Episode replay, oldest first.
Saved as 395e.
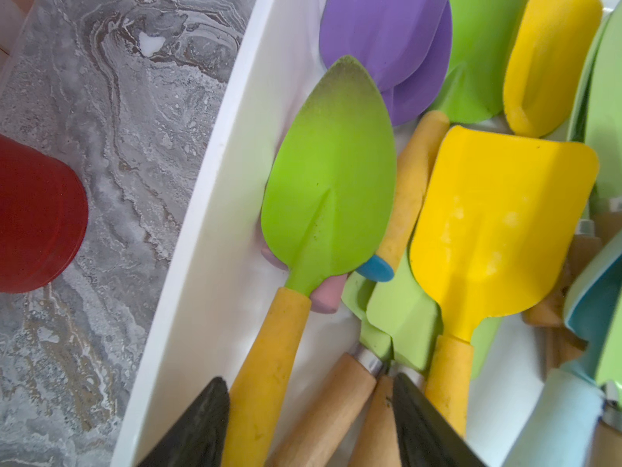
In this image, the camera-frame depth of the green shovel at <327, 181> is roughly 11.8 centimetres.
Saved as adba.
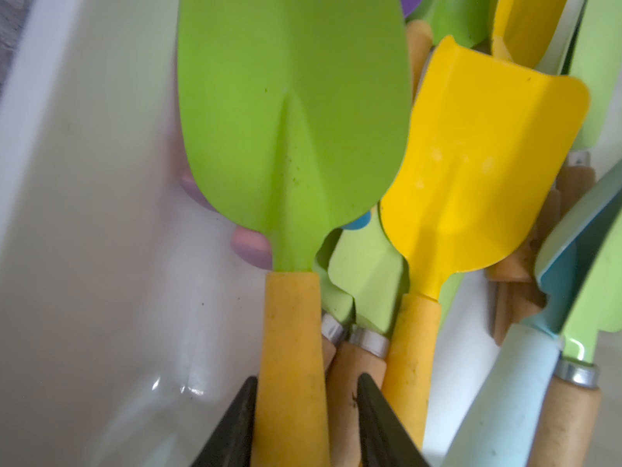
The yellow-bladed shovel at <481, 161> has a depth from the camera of 11.4 centimetres.
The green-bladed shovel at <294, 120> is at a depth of 8.4 centimetres.
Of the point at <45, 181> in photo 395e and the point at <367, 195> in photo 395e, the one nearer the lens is the point at <367, 195> in photo 395e.
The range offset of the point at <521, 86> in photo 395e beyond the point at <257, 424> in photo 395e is 6.6 centimetres.
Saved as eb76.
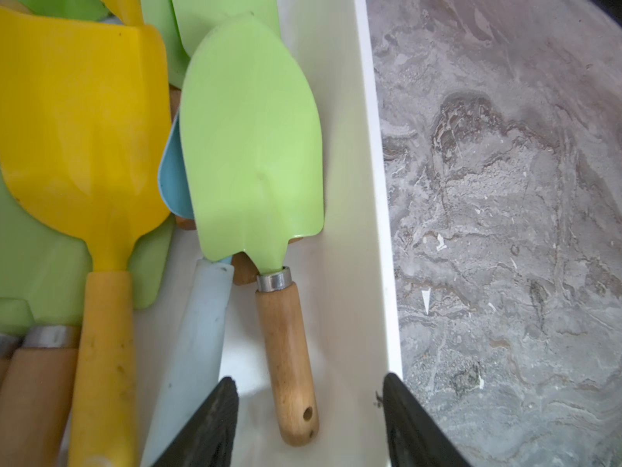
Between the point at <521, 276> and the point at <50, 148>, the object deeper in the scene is the point at <521, 276>.
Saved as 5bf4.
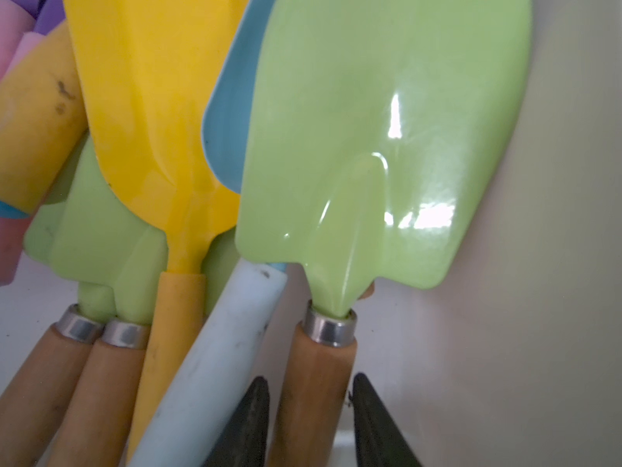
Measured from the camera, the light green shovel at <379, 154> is 6.9 centimetres away.
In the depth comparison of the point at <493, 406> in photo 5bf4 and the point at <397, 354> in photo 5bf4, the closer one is the point at <493, 406> in photo 5bf4.
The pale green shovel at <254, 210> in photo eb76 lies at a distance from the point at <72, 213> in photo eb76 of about 7.9 centimetres.
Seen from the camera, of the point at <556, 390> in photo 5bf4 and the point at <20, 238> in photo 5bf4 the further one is the point at <20, 238> in photo 5bf4.
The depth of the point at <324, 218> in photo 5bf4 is 7.3 centimetres.
